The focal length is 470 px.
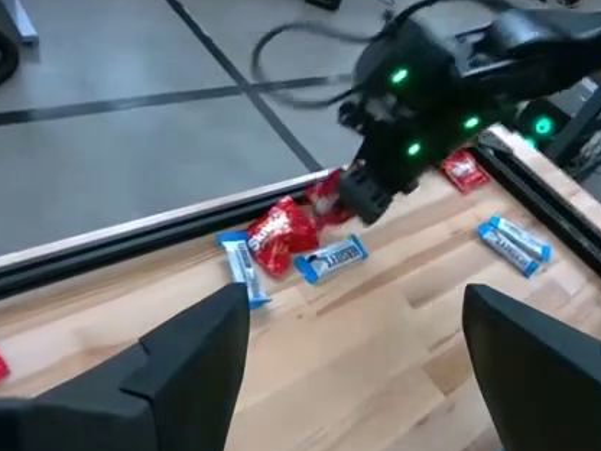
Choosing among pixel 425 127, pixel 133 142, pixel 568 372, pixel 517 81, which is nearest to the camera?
pixel 568 372

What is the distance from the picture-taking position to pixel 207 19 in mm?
2768

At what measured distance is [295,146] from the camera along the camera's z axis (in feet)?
7.085

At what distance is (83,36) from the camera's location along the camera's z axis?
2268 mm

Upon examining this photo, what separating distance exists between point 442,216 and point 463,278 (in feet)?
0.360

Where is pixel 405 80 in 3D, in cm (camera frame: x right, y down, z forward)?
(8.7, -12.0, 38.4)

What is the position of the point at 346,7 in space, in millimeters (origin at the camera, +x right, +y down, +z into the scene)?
(348, -1644, 3519)

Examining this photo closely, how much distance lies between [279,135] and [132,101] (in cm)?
65.4

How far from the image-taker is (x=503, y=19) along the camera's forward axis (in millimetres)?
391

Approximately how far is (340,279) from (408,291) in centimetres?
8.5

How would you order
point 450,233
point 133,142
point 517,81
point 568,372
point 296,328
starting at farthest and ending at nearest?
point 133,142 > point 450,233 > point 296,328 > point 517,81 > point 568,372

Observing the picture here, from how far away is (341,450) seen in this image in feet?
1.321

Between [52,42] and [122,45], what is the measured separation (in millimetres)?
301

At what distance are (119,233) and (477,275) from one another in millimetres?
436

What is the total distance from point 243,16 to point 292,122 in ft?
3.470

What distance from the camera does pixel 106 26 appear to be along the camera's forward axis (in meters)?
2.391

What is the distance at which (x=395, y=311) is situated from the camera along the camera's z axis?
1.713 ft

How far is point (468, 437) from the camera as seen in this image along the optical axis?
1.457 feet

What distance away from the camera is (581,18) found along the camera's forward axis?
37.4cm

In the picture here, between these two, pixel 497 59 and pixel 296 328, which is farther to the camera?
pixel 296 328

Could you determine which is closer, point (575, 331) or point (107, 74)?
point (575, 331)

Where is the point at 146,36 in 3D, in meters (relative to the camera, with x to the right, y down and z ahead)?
(-0.788, -0.970, 2.431)

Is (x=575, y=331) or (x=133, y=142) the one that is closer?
(x=575, y=331)
